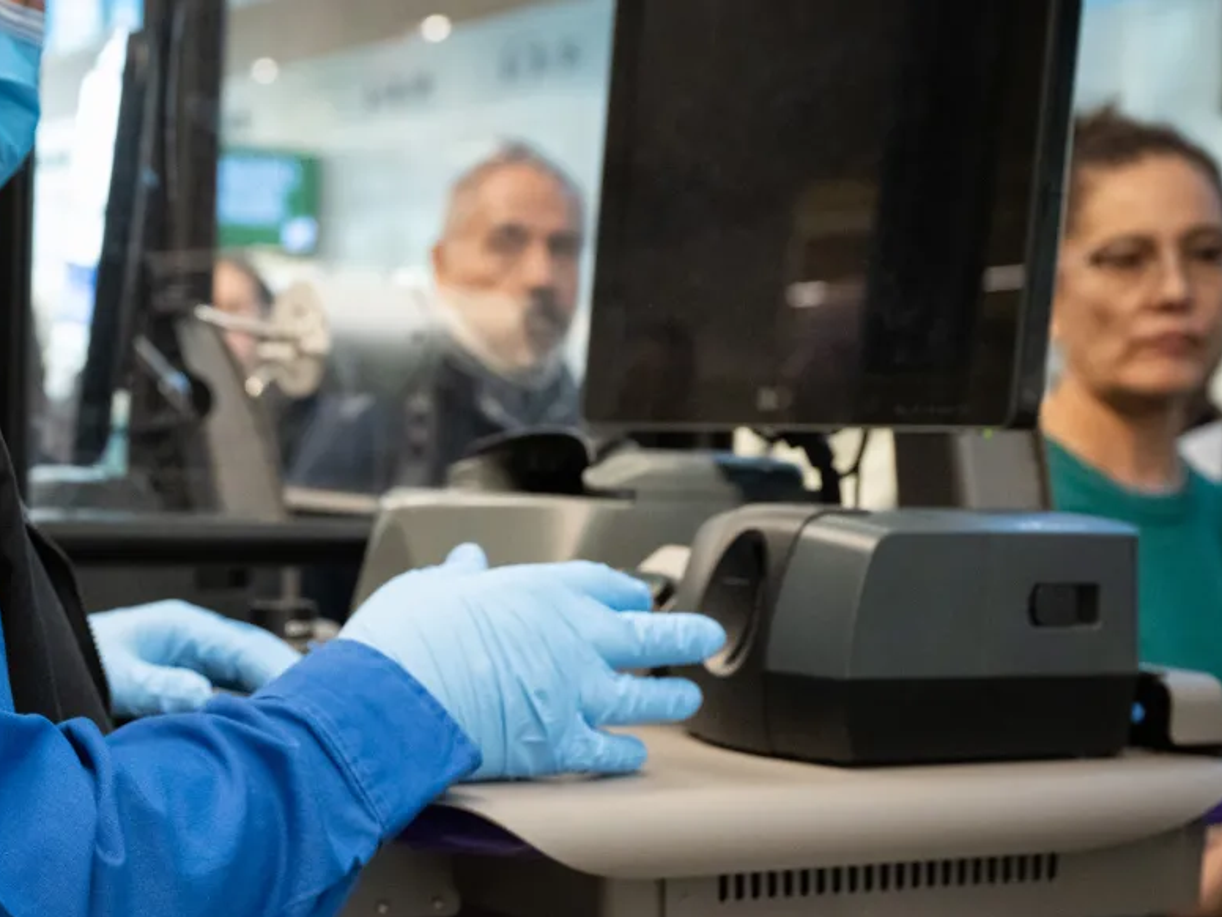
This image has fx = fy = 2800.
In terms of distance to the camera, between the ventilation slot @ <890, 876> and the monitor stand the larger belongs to the monitor stand.
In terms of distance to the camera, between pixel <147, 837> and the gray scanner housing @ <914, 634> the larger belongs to the gray scanner housing @ <914, 634>.
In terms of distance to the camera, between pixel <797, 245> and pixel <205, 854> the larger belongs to pixel <797, 245>.
